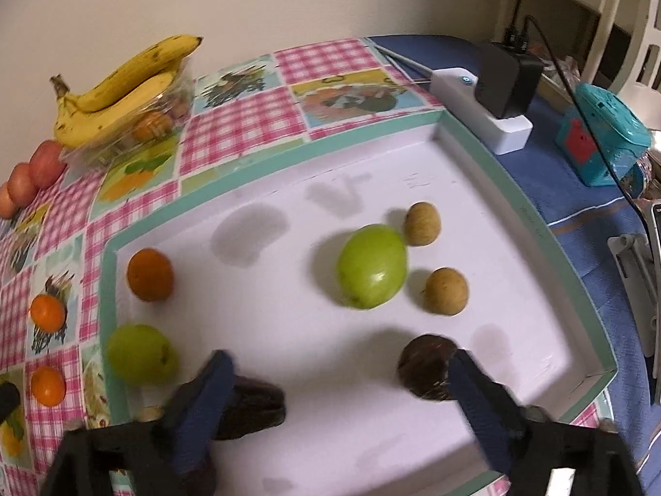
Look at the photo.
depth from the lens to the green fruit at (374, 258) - 14.9 centimetres
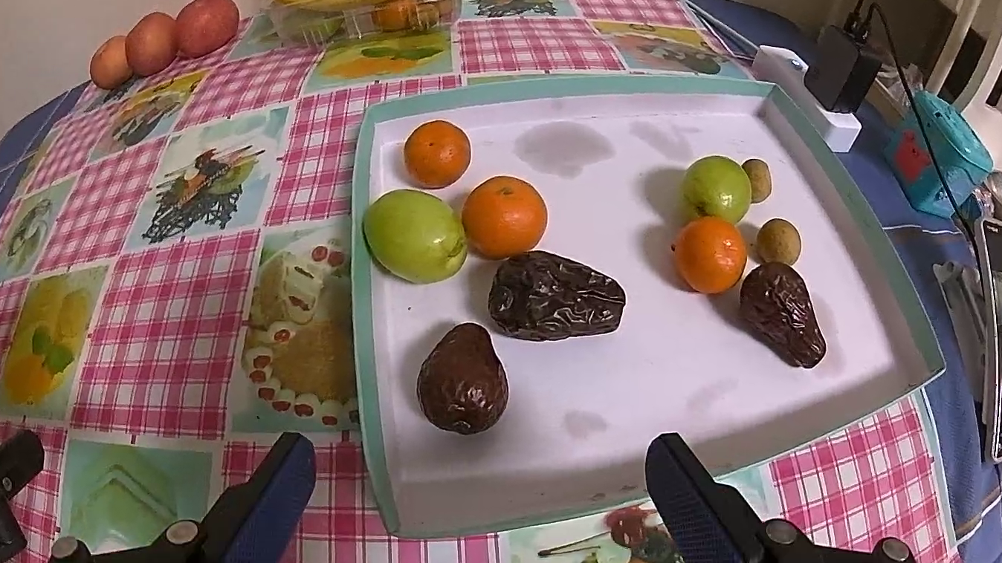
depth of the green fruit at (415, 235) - 19.2 centimetres
